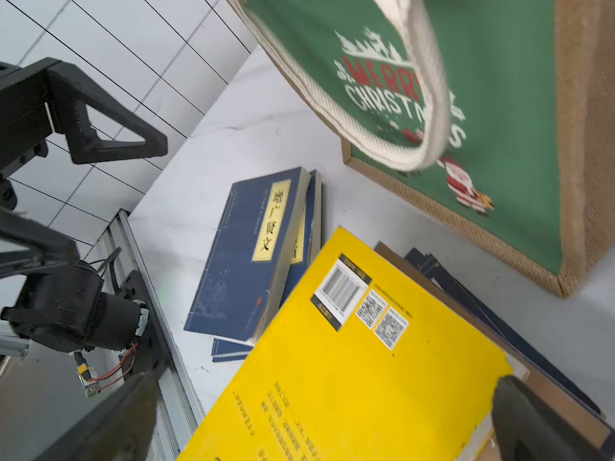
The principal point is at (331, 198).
Question: Please provide the x, y, z coordinates, in centimetres, of the yellow title label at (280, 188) in a frame centered at the closed fingertips of the gripper and aligned with the camera (x right, y down, z forward).
Answer: (-5.0, -6.1, 30.8)

